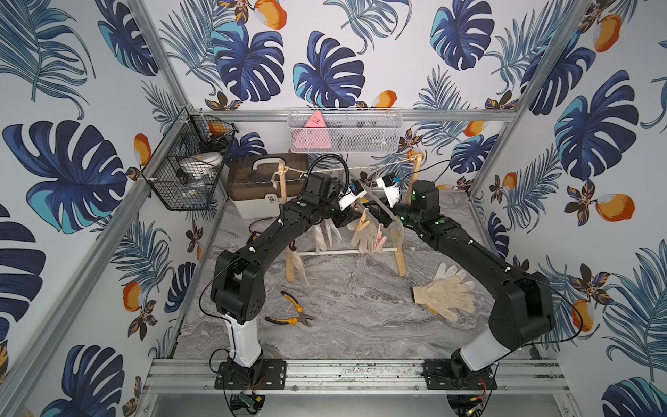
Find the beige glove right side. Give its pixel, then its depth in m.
(445, 295), 0.904 m
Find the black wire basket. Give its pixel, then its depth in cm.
(184, 173), 84.6 cm
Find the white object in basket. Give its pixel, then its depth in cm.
(202, 164), 81.1 cm
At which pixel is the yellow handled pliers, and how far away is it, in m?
(302, 317), 0.858 m
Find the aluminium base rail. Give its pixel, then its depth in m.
(161, 378), 0.777 m
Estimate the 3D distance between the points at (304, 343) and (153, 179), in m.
0.66
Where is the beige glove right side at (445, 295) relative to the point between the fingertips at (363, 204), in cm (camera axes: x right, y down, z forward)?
29.5, 31.1, 9.6
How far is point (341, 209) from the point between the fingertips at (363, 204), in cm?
8.5
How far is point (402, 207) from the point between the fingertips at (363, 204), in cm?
13.2
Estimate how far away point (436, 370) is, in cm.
76.5
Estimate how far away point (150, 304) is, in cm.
77.5
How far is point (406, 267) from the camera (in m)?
0.98
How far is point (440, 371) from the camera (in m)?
0.76
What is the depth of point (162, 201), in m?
0.77
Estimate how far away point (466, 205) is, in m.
1.21
